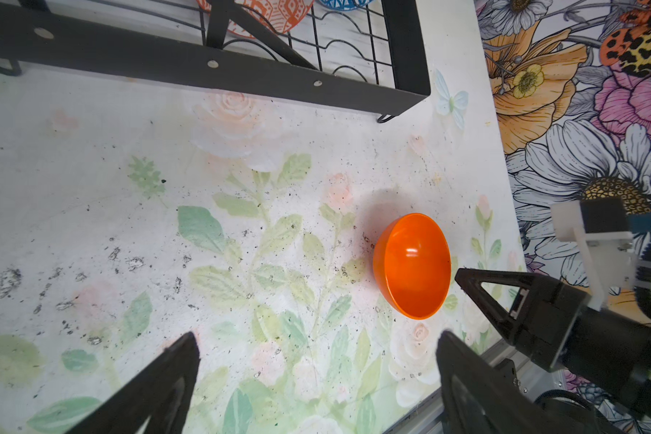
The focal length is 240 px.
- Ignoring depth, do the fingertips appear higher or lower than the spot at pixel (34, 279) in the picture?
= Lower.
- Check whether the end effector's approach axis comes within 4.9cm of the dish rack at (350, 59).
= No.
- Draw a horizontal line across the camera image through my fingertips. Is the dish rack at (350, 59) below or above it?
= Above.
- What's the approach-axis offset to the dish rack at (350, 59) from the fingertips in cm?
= 30.4
